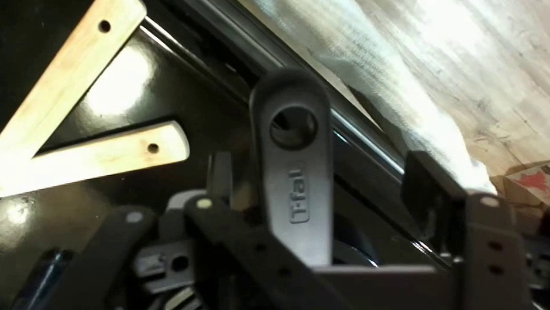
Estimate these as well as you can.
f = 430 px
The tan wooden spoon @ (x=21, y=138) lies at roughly 9.6 inches from the camera.
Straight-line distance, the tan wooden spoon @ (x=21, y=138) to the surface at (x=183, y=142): 3.7 inches.
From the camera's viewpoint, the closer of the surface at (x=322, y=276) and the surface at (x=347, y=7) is the surface at (x=322, y=276).
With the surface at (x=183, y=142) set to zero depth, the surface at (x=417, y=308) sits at -6.9 inches.
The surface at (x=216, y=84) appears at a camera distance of 10.3 inches.
